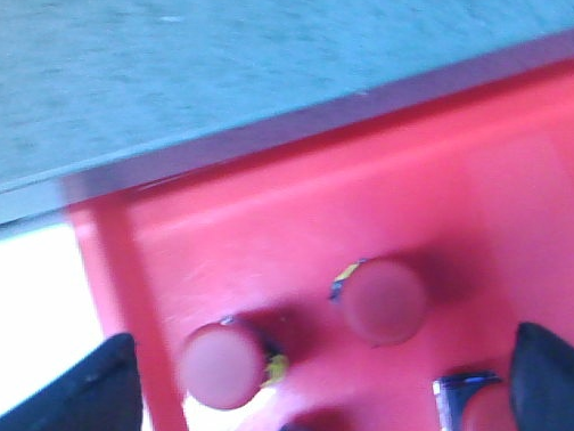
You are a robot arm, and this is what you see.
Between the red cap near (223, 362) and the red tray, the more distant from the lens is the red tray.
